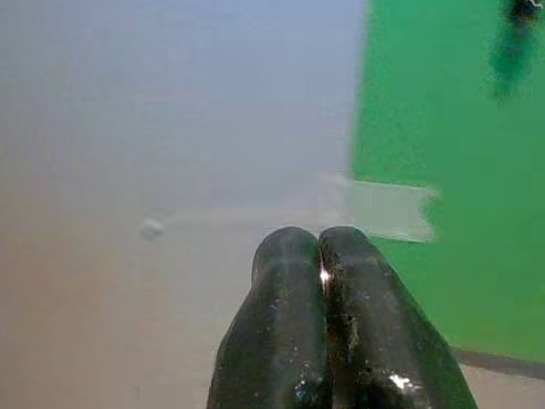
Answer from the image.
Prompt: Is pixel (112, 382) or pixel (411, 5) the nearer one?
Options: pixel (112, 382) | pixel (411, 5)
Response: pixel (411, 5)

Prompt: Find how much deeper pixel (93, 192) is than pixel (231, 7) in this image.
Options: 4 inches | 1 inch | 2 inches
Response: 4 inches

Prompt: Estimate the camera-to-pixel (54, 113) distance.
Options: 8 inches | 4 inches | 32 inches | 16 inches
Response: 16 inches

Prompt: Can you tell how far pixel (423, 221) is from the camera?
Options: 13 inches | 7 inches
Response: 13 inches

